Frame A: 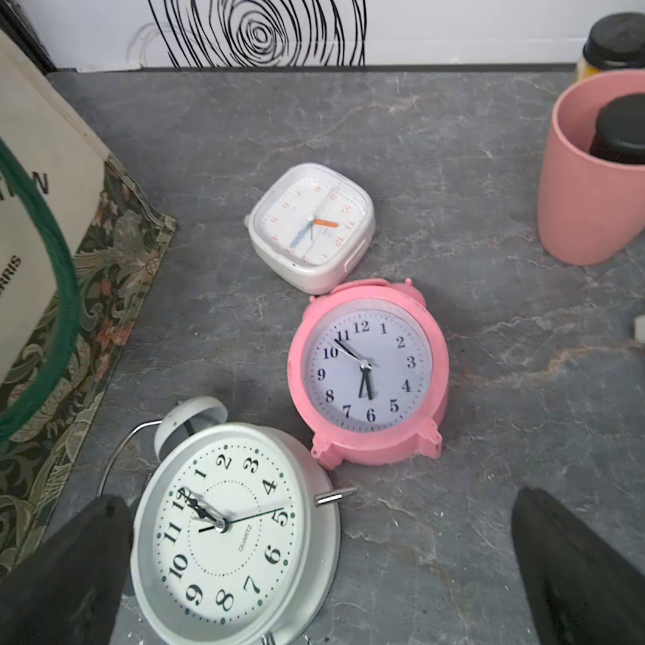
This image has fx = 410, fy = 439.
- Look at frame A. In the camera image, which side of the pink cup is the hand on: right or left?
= left
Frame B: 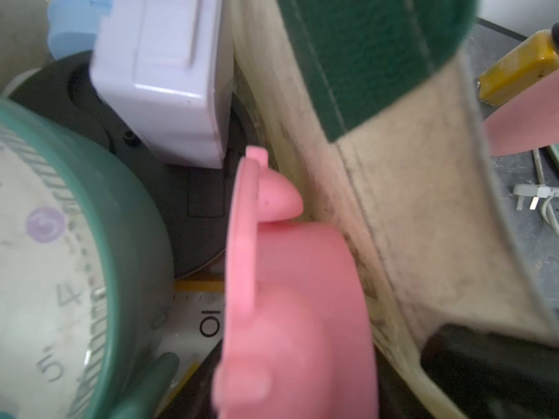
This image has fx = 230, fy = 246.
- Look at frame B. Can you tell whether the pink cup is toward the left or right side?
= right
